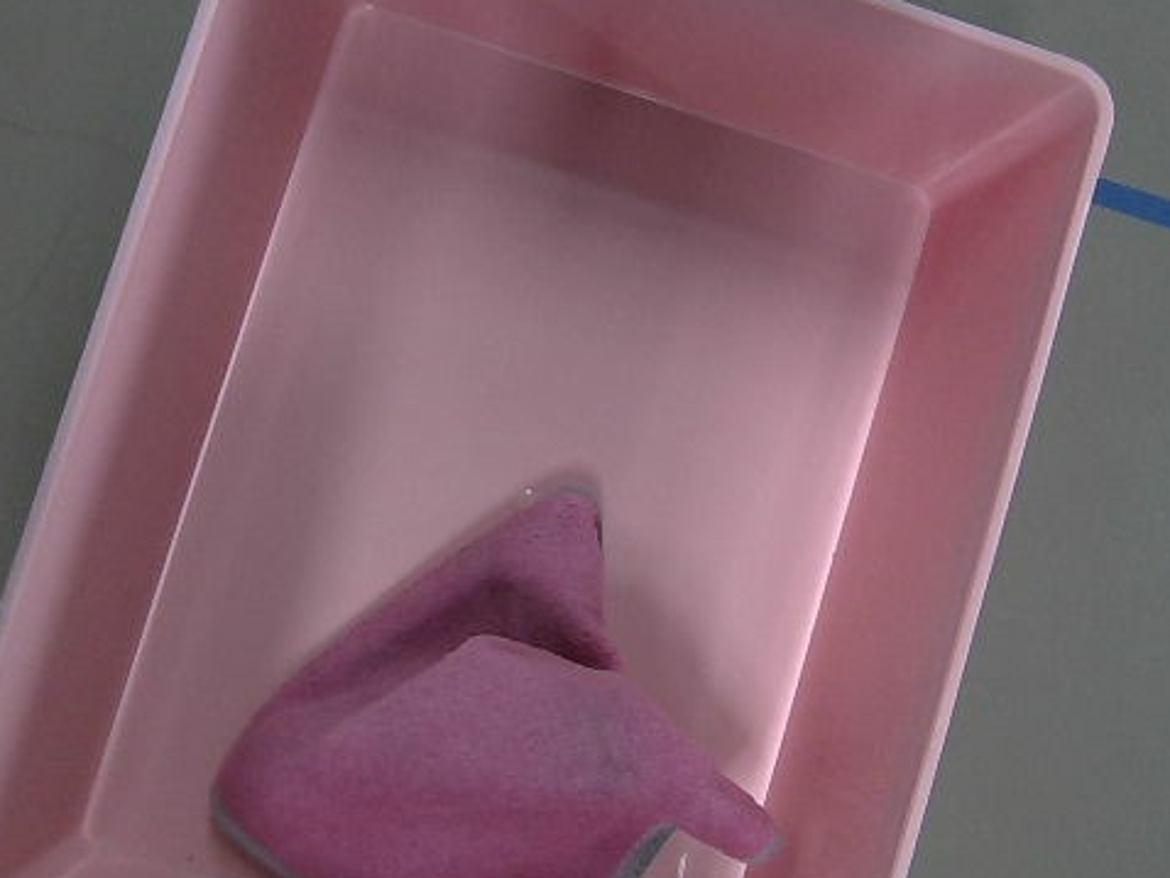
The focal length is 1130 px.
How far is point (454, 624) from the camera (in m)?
0.38
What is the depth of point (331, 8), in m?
0.38
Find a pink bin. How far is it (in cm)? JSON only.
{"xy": [539, 184], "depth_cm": 40.2}
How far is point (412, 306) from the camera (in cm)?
39.7
